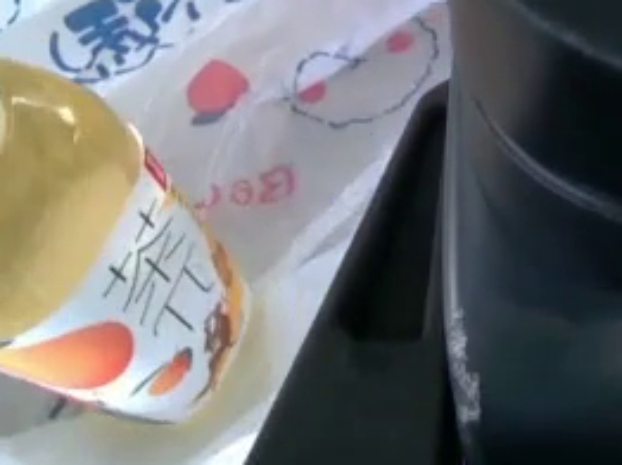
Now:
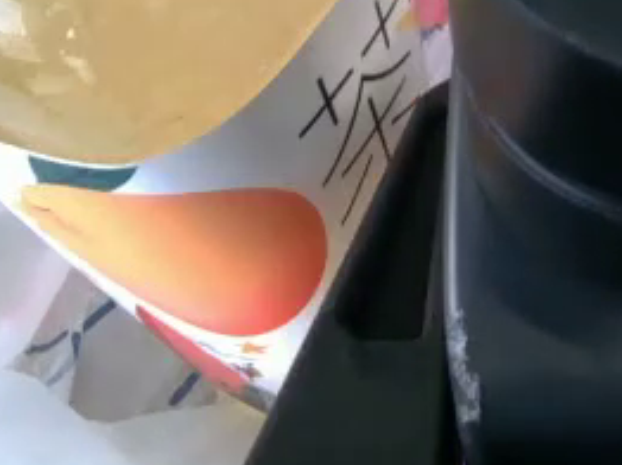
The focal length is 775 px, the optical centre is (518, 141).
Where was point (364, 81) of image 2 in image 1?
[140, 256]
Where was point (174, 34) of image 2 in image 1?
[25, 276]
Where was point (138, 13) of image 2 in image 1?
[5, 271]
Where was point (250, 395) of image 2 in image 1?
[102, 413]
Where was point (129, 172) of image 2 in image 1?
[9, 340]
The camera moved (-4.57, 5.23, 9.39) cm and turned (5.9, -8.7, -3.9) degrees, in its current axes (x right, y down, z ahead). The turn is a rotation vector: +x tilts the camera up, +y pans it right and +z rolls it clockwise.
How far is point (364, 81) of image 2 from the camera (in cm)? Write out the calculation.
Same point in image 1: (140, 256)
Lens distortion: small
Corrected for the turn = (140, 256) rotated by (-5.9, 8.7, 3.9) degrees = (262, 308)
Shift in y = 308 − 81 = 227 px
Pixels from centre = 308 − 141 = 167 px
Depth = (focal length × move down − pixels from centre × move ahead) / shift = (775 × 5.23 − 167 × 9.39) / 227 = (4053.25 − 1568.13) / 227 = 2485.12 / 227 = 10.9 cm
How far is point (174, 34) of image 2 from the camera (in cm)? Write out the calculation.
Same point in image 1: (25, 276)
Lens distortion: small
Corrected for the turn = (25, 276) rotated by (-5.9, 8.7, 3.9) degrees = (159, 317)
Shift in y = 317 − 34 = 283 px
Pixels from centre = 317 − 141 = 176 px
Depth = (focal length × move down − pixels from centre × move ahead) / shift = (775 × 5.23 − 176 × 9.39) / 283 = (4053.25 − 1652.64) / 283 = 2400.61 / 283 = 8.5 cm
